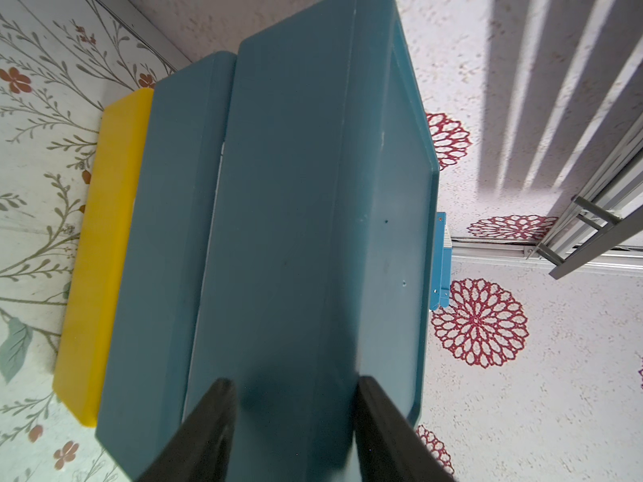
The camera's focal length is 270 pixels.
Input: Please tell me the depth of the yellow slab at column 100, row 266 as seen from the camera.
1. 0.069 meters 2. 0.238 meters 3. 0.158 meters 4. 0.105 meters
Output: 3. 0.158 meters
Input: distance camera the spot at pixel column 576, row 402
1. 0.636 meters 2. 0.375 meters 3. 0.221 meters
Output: 1. 0.636 meters
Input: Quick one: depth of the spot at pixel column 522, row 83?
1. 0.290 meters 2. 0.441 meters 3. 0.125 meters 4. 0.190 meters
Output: 1. 0.290 meters
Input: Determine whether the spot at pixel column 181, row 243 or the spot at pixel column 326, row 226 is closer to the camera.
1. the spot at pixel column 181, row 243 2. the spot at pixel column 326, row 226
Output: 2. the spot at pixel column 326, row 226
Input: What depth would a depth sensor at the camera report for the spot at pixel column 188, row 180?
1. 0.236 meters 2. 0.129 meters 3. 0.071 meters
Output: 2. 0.129 meters
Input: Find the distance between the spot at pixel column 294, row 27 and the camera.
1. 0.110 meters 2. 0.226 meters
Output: 1. 0.110 meters
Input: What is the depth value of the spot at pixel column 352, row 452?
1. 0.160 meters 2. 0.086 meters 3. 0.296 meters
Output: 2. 0.086 meters
